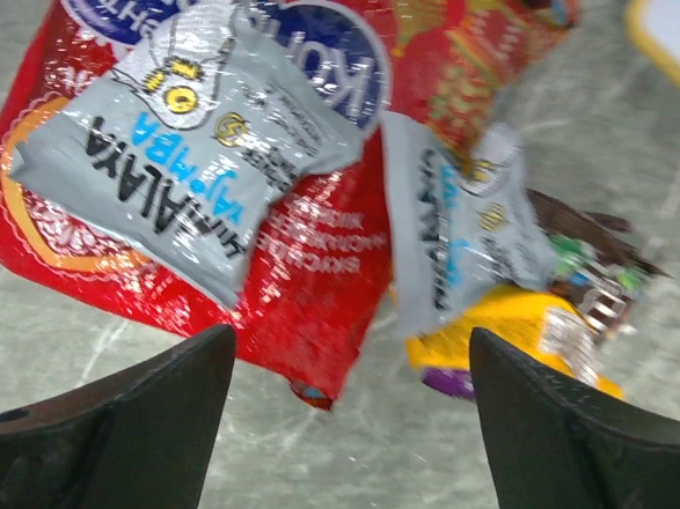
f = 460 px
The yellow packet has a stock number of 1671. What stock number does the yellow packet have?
The yellow packet's stock number is 1671.
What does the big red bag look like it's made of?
It looks like thin, glossy plastic film.
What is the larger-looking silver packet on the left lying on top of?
A big red bag
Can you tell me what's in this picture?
Two dark gripper fingers reach over a grey surface where several shiny snack-style packets, including silver, red, yellow and brown ones, lie in an overlapping pile.
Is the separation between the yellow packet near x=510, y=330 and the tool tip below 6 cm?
nope
